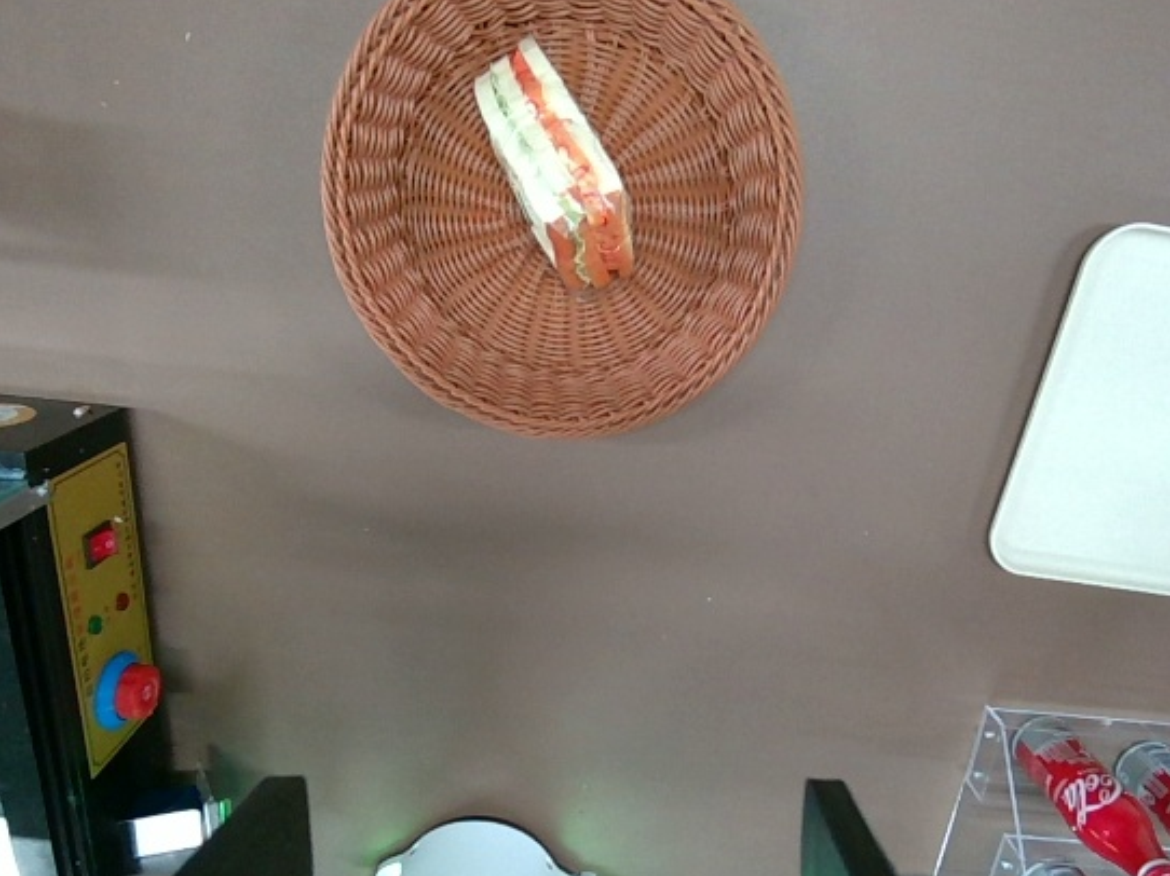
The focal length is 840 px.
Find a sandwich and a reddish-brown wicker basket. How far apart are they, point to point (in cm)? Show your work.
Sandwich: pixel (564, 178), depth ~ 44.4 cm
Reddish-brown wicker basket: pixel (454, 290), depth ~ 57.0 cm
Gap in the image plane ~ 8.8 cm
Depth gap = 57.0 - 44.4 = 12.6 cm
Total distance = sqrt(gap in the image plane**2 + depth gap**2) = sqrt(8.8**2 + 12.6**2) = 15.4 cm
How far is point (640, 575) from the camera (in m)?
0.668
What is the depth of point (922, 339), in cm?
59.9
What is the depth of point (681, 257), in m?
0.566
